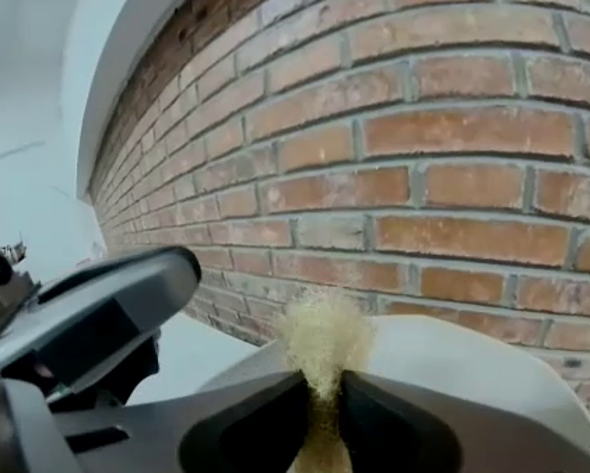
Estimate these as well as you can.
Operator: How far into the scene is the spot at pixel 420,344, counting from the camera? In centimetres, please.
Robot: approx. 16.6 cm
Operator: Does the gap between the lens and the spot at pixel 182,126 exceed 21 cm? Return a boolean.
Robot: true
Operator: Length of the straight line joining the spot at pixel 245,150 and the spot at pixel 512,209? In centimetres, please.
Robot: approx. 38.3 cm
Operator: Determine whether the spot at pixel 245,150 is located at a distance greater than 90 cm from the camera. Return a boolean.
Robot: false
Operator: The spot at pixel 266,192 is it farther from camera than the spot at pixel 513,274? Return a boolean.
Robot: true
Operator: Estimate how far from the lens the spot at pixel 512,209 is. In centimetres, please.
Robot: approx. 15.7 cm
